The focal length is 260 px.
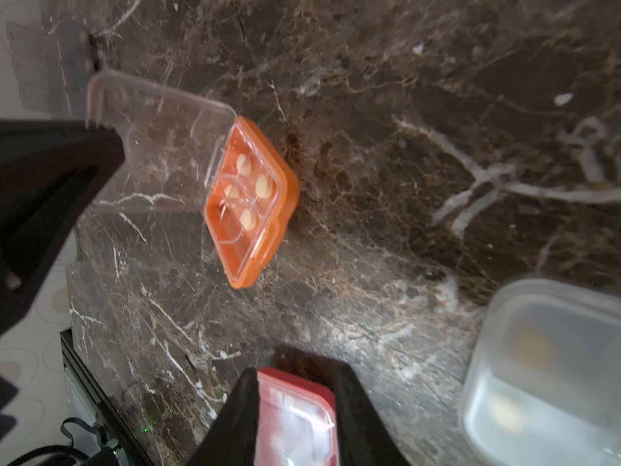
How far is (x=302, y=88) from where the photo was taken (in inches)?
5.79

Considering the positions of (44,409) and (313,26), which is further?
(44,409)

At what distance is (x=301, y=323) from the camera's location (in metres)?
0.169

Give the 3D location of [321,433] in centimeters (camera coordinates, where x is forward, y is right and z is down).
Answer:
(15.0, 0.6, 10.7)

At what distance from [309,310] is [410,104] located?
0.118 m

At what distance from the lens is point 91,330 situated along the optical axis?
411 mm

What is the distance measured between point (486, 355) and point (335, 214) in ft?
0.295

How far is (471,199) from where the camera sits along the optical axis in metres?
0.112

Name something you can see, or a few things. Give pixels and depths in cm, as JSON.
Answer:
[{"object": "red pillbox", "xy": [296, 419], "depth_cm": 16.0}]

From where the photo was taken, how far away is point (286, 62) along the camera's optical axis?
15.1 cm

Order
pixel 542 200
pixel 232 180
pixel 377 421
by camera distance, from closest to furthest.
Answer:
pixel 377 421
pixel 542 200
pixel 232 180

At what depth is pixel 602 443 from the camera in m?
0.086

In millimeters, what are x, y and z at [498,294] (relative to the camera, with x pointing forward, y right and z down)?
(112, 77, 24)

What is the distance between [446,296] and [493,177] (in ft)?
0.167

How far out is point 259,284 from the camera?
0.608ft

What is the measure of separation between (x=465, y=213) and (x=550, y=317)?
4.6 cm

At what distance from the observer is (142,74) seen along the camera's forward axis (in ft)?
0.766

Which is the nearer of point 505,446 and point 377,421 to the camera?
point 377,421
